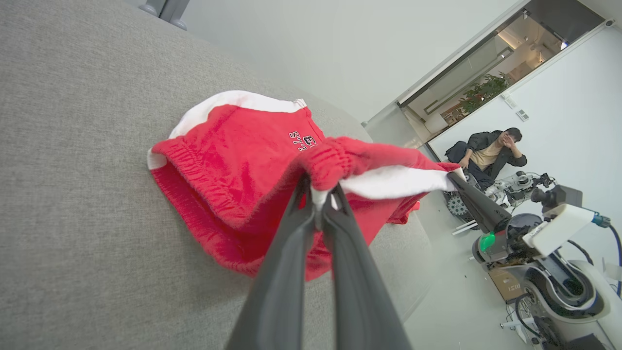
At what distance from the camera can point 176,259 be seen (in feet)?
0.53

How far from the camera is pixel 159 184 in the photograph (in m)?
0.18

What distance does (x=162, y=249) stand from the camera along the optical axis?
15.8cm

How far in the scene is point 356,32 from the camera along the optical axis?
788 mm

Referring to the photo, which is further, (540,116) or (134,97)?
(540,116)

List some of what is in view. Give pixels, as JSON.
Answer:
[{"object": "person", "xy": [488, 153]}]

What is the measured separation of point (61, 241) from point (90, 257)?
0.055 feet

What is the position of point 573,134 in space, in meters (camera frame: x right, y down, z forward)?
(2.947, -0.360, 2.507)

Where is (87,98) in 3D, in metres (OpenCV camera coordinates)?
(-0.172, -0.052, 0.174)

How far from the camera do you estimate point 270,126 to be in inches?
12.18

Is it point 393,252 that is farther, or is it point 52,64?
point 393,252

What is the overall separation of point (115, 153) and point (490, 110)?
3993mm

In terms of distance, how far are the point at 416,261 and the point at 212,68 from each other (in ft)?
1.58

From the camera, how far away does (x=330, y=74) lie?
2.955ft

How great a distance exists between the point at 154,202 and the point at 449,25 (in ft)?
3.76

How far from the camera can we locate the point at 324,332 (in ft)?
0.74

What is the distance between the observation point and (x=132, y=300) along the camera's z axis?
13.5 cm

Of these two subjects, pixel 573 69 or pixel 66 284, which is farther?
pixel 573 69
